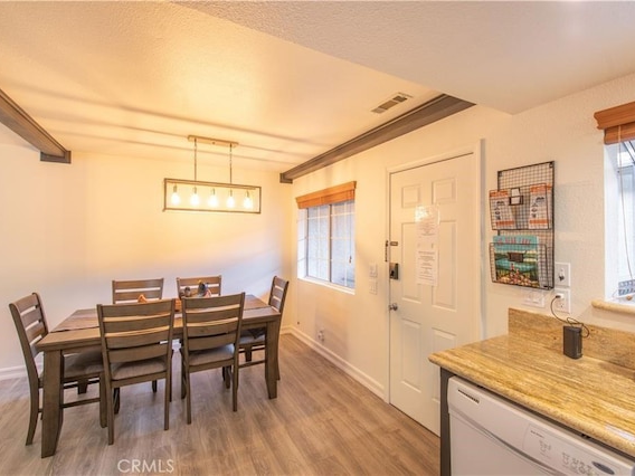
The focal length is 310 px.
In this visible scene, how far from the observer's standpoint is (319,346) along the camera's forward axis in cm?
384

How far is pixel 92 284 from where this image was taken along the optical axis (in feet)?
11.9

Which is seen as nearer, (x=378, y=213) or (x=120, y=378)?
(x=120, y=378)

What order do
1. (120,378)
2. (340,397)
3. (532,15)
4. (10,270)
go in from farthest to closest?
(10,270) → (340,397) → (120,378) → (532,15)

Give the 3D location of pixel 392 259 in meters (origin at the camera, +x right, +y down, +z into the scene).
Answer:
(0.66, 0.19, 2.61)

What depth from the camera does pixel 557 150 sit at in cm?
154

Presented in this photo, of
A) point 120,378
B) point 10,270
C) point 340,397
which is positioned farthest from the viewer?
point 10,270

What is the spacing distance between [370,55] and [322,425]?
248cm

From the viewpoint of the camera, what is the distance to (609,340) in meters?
1.34

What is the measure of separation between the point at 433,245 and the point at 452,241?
6.3 inches

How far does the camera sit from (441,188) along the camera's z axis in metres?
2.18

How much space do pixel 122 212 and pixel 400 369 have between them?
3532mm

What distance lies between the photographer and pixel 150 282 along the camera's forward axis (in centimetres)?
340

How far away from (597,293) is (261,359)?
3.19 m

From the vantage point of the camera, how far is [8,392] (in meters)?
3.02

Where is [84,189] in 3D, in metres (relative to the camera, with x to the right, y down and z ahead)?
(-2.62, -0.55, 3.62)

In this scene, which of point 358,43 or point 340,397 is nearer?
point 358,43

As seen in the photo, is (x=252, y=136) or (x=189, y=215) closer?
(x=252, y=136)

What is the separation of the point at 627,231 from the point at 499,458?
4.11ft

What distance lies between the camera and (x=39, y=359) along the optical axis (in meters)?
3.44

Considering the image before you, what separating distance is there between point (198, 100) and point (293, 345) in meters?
3.12

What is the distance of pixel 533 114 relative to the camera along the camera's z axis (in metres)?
1.64

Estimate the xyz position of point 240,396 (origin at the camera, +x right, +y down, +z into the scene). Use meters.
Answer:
(-0.69, 1.45, 2.85)
